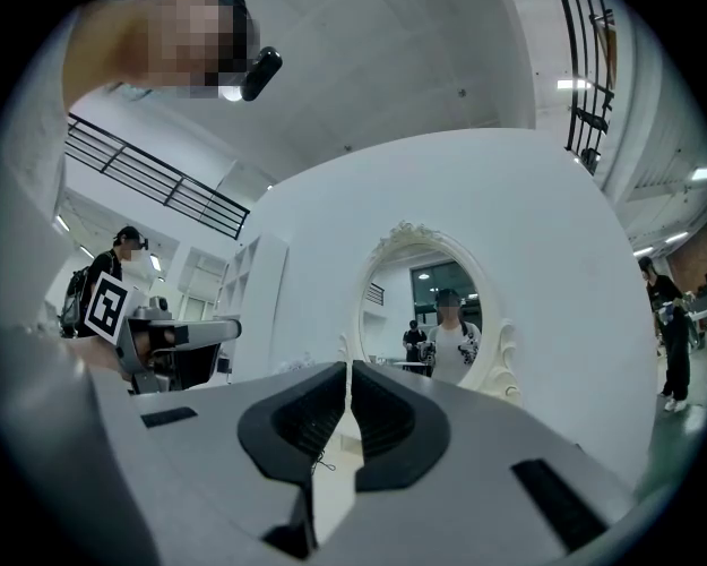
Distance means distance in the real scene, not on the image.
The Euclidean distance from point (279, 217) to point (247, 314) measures 119 cm.
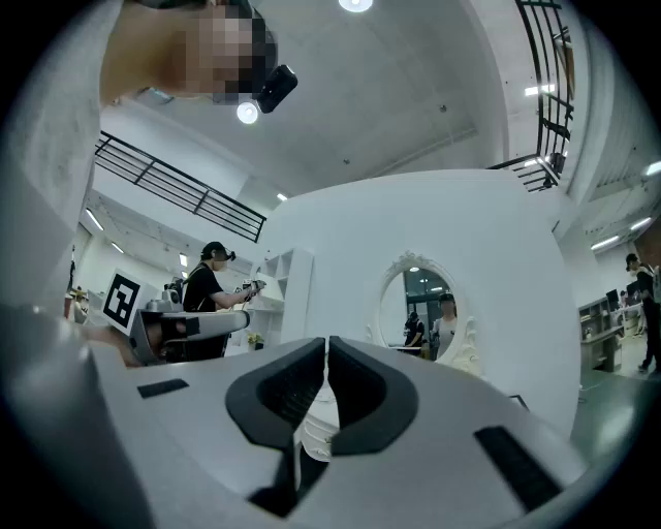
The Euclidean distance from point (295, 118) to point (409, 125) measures 286 cm.
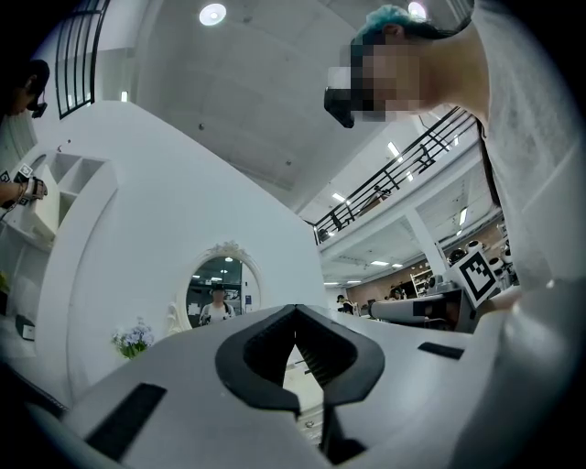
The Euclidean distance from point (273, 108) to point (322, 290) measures 430 cm.
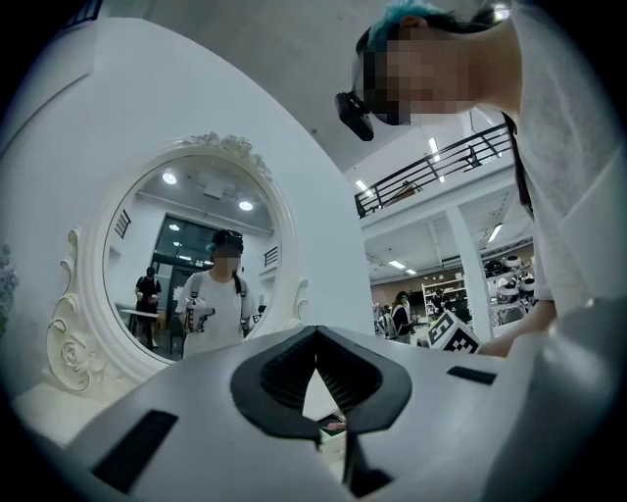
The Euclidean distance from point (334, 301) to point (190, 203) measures 58 cm.
